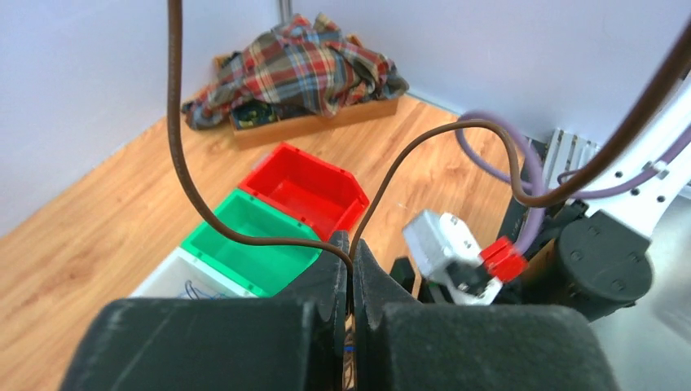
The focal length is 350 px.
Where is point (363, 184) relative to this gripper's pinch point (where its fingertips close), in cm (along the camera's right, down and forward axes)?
(2.2, -4.6, 51.7)

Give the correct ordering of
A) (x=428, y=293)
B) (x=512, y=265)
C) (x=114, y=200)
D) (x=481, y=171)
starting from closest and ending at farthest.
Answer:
1. (x=512, y=265)
2. (x=428, y=293)
3. (x=114, y=200)
4. (x=481, y=171)

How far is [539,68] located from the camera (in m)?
0.720

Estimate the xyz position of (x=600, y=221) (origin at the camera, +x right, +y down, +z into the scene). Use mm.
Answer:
(168, 15, 235)

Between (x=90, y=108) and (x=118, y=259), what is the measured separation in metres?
0.268

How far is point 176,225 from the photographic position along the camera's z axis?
59.4 cm

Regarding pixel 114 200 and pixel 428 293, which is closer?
pixel 428 293

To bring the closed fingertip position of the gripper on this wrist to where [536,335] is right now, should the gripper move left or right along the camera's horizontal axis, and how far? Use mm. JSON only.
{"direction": "right", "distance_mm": 18}

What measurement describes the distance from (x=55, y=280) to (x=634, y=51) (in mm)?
1036

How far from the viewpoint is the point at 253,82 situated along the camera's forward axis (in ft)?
2.013

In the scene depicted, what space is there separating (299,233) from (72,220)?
0.399 metres

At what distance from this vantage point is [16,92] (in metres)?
0.500

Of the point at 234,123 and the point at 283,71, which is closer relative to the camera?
the point at 283,71

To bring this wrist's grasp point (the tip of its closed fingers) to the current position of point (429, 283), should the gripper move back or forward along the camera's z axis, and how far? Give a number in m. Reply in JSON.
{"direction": "forward", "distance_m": 0.100}

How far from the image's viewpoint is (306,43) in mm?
649

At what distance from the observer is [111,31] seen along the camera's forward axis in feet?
1.889

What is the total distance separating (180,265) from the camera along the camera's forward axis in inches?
19.10

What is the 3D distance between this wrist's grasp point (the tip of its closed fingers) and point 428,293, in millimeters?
127

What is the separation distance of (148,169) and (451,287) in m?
0.628

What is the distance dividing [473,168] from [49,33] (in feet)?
2.405

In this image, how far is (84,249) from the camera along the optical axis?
0.557 meters

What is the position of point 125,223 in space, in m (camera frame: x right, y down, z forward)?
(-0.383, 0.041, 0.589)

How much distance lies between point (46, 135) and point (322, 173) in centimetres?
44.5

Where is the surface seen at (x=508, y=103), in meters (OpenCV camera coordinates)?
(0.360, -0.221, 0.805)

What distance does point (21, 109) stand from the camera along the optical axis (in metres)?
0.514

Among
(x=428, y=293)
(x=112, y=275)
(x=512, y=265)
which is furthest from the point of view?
(x=112, y=275)

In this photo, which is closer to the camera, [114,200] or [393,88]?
[114,200]
